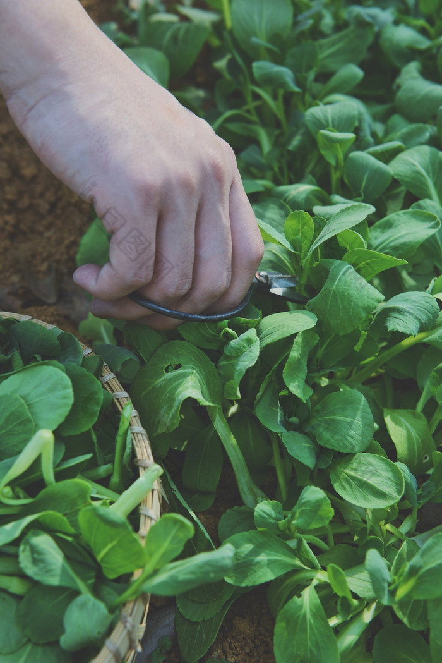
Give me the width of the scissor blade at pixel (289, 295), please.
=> roughly 0.4 inches
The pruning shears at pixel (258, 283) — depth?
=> roughly 25.9 inches
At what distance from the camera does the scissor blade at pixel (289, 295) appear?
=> roughly 26.3 inches
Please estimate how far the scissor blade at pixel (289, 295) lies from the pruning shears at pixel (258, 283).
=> roughly 1.1 inches
